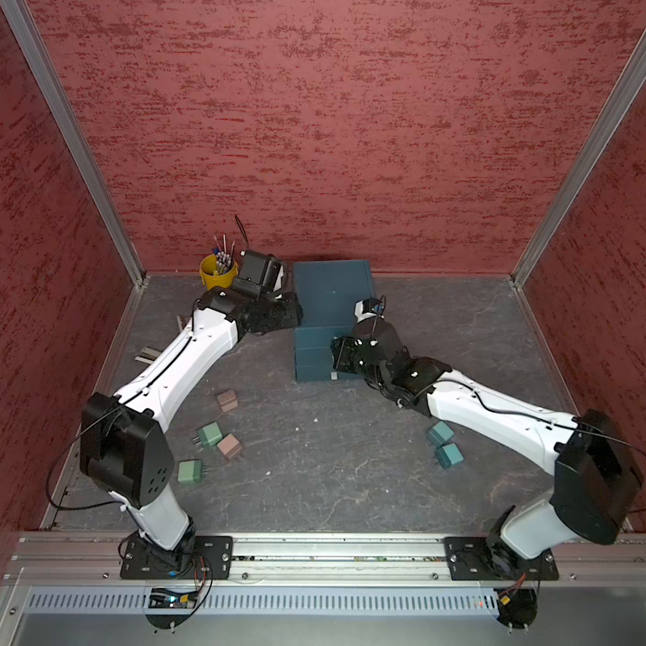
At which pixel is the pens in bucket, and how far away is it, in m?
(224, 257), 1.034 m
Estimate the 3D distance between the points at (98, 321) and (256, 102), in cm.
68.2
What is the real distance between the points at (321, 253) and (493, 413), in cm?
79.2
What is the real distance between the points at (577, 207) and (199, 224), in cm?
100.0
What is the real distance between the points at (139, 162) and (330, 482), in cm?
87.3
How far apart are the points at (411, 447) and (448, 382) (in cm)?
39.3
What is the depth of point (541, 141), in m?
0.944
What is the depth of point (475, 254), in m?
1.215
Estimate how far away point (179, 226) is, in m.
1.130
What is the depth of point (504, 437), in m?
0.513
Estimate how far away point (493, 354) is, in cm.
106.0
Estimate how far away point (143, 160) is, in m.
0.976
